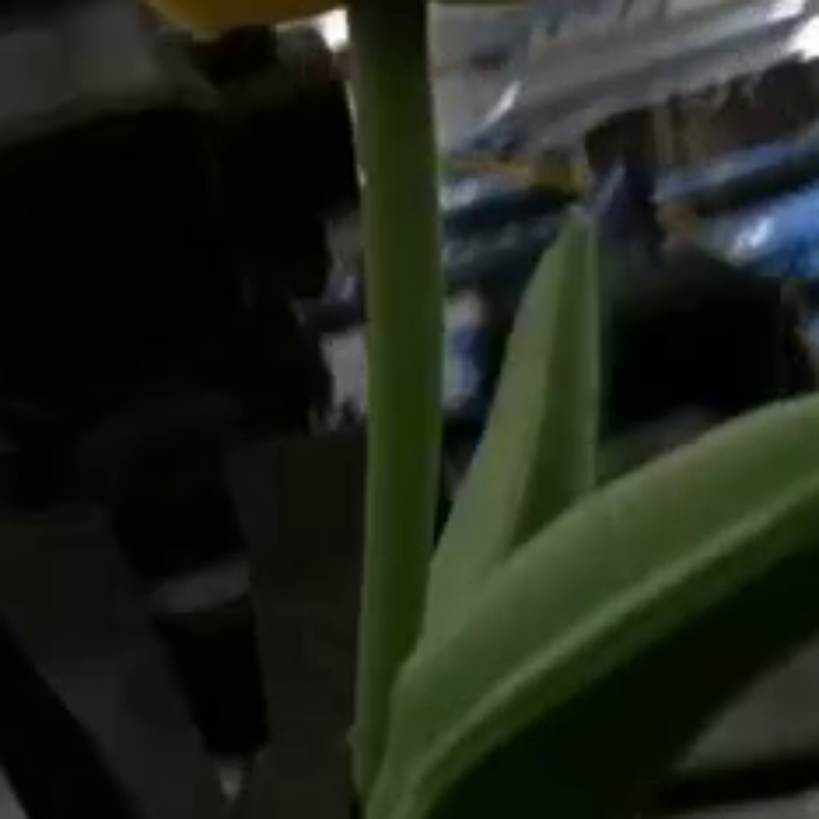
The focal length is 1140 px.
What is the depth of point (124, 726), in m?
0.133
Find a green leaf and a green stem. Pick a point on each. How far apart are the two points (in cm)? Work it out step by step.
Green leaf: pixel (687, 575), depth ≈ 5.8 cm
Green stem: pixel (393, 92), depth ≈ 8.6 cm
Gap across the image ≈ 3.9 cm
Depth gap = 8.6 − 5.8 = 2.8 cm
Distance = √(gap across the image² + depth gap²) = √(3.9² + 2.8²) = 4.8 cm
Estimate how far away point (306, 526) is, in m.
0.154
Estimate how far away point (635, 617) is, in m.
0.059
